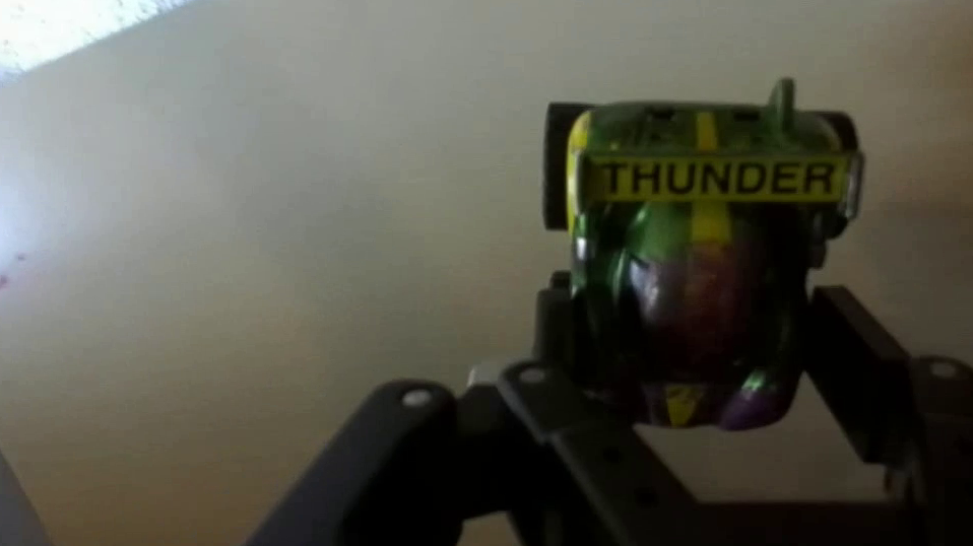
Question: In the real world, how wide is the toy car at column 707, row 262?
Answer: 1.9 inches

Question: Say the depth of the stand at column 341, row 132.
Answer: 10.0 inches

